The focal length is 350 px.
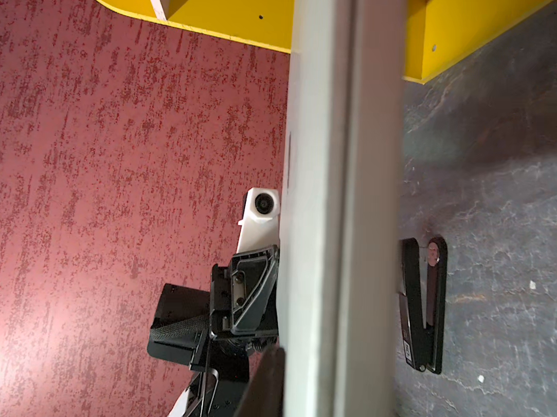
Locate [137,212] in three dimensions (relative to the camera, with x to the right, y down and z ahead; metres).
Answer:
(-0.297, 0.003, 0.771)

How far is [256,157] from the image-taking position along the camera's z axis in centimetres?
80.7

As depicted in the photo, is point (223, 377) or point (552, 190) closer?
point (552, 190)

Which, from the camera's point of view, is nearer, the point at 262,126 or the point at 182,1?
the point at 182,1

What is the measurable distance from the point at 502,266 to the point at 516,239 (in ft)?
0.104

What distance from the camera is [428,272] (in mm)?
455

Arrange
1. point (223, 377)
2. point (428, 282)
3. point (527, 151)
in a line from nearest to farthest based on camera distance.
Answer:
point (527, 151), point (223, 377), point (428, 282)

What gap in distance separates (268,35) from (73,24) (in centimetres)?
53.1

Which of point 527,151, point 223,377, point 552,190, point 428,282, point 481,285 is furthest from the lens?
point 428,282

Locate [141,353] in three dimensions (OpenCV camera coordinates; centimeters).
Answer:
(-27.8, 27.2, 77.3)

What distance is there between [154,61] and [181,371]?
2.070ft

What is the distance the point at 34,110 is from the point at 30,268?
0.301 meters

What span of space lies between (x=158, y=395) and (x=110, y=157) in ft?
1.546

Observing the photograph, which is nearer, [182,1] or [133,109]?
[182,1]

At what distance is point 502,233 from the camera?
0.346 metres

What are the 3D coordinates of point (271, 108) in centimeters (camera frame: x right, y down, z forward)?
(-1.5, -22.6, 81.2)

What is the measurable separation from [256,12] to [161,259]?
1.692 feet

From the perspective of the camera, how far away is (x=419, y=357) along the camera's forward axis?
0.417m

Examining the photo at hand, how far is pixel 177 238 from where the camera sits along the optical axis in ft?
2.565

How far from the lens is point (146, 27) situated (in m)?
0.776

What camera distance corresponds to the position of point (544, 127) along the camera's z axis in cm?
30.3

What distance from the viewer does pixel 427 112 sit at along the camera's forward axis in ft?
1.675

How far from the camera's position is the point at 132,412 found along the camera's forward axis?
770mm
